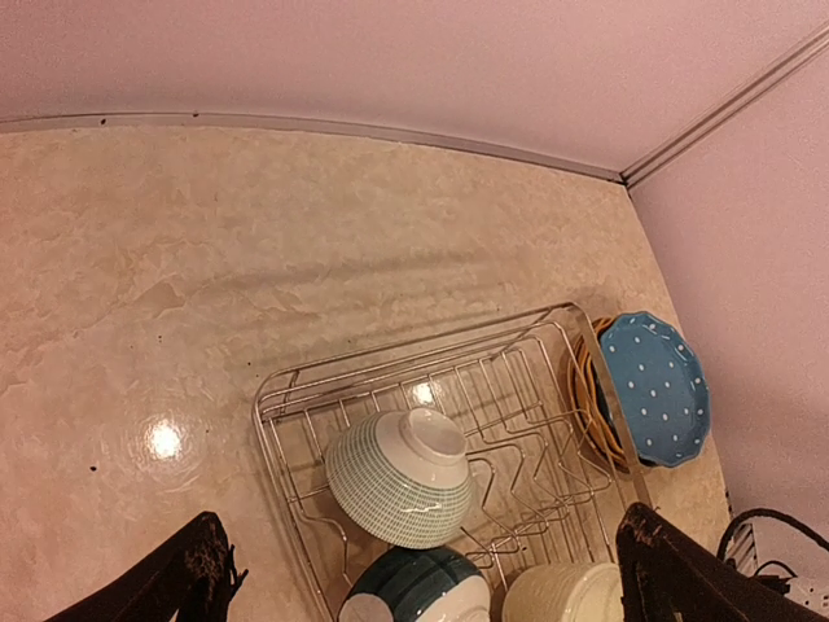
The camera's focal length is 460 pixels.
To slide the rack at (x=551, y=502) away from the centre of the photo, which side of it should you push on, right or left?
left
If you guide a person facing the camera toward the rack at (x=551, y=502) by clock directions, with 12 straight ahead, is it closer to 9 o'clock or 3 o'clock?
9 o'clock
